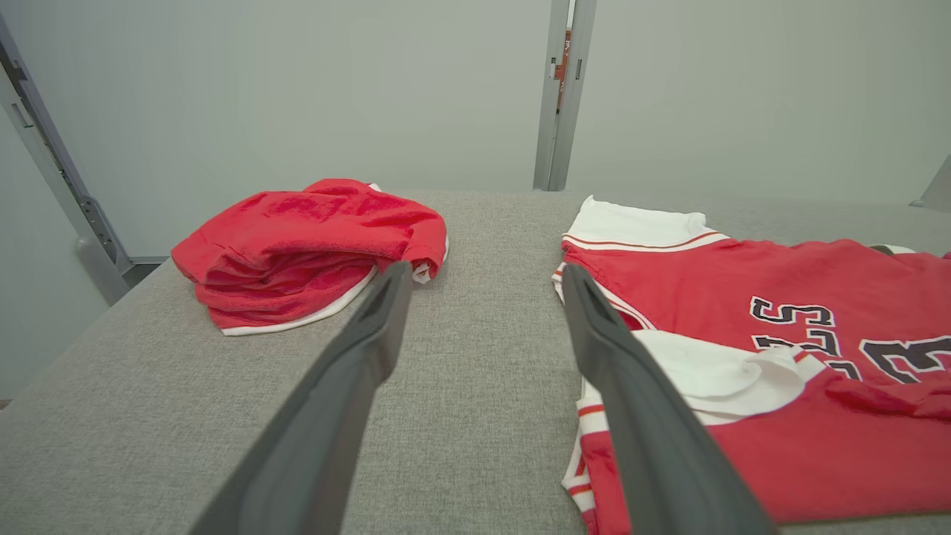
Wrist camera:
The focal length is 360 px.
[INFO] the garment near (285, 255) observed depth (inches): 10
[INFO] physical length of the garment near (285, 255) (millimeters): 186
